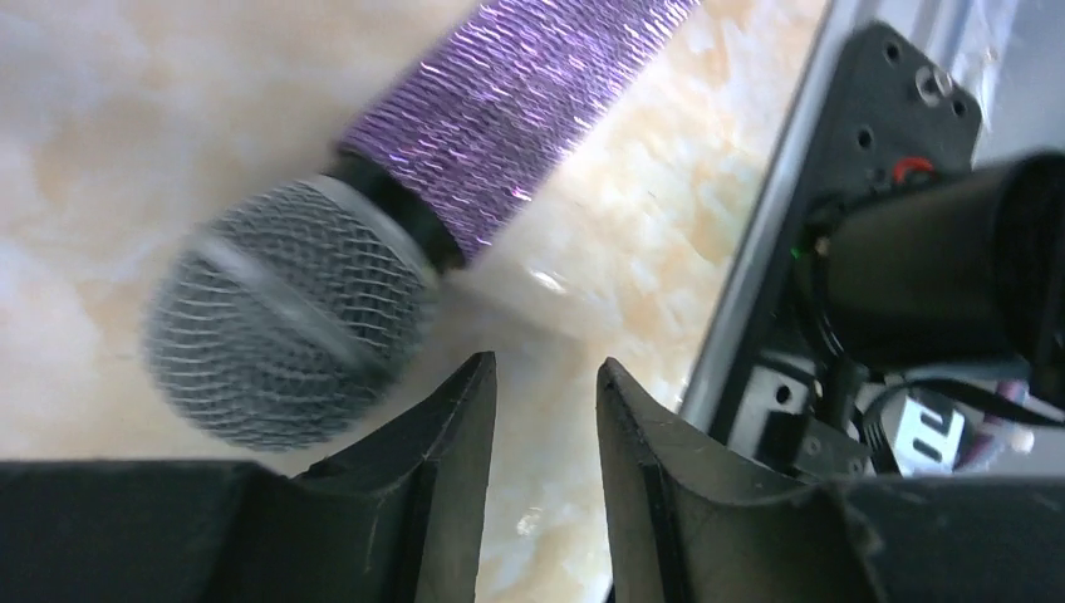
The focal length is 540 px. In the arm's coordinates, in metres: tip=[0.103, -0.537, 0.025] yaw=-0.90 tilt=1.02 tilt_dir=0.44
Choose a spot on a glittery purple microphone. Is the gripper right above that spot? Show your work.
Glittery purple microphone: at (294, 308)
Going straight down, the gripper lands at: (528, 371)
Offset right in the picture ~ -0.060 m
Offset up in the picture ~ 0.012 m
Picture right, in the arm's axes = (cos(yaw), sin(yaw)) = (cos(-0.90), sin(-0.90)) = (0.622, -0.783)
Picture up, in the arm's axes = (-sin(yaw), cos(yaw)) = (0.783, 0.622)
Move = offset right * picture right + offset up * picture up = -0.060 * (0.622, -0.783) + 0.012 * (0.783, 0.622) = (-0.028, 0.054) m
New position = tip + move = (0.103, -0.537) + (-0.028, 0.054) = (0.075, -0.483) m
Length of the move = sqrt((-0.028)**2 + 0.054**2) = 0.061 m
Lined up (within 0.02 m)? 0.061 >= 0.02, so no
